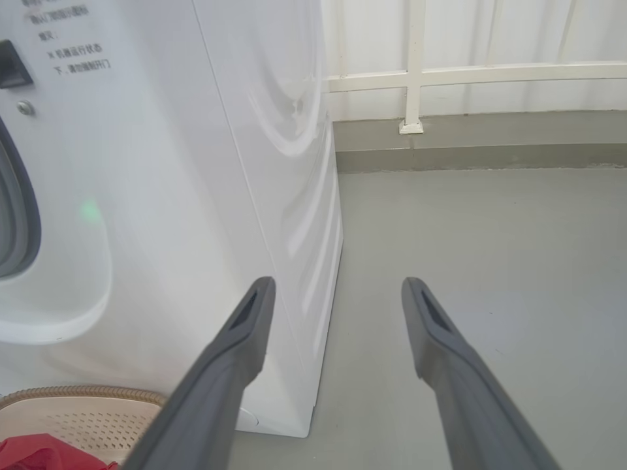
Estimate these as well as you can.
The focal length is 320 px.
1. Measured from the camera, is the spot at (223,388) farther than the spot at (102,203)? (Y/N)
N
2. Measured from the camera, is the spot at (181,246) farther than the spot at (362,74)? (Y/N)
N
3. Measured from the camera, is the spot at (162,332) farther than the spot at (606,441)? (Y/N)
N
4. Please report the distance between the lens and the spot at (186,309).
23.7 cm
